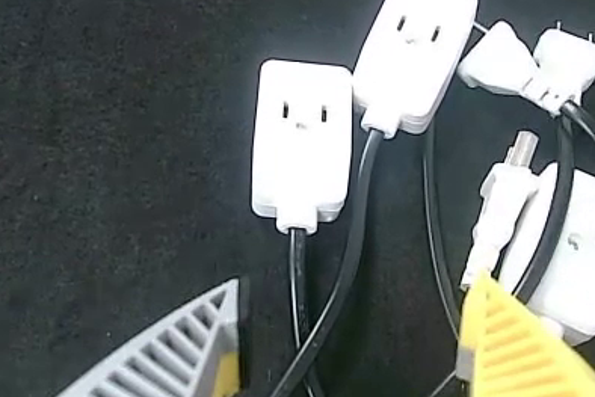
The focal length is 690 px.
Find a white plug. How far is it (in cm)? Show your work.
Pixel: (304, 110)
Edges: (254, 143), (351, 152)
Apparent size = sqrt((351 - 254)^2 + (152 - 143)^2) = 97 px
True size: about 2.9 cm
Distance from the camera = focal length * true size / apparent size = 690 * 2.9 / 97 = 20.6 cm
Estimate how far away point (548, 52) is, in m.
0.24
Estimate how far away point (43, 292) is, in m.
0.20
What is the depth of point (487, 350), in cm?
11.6
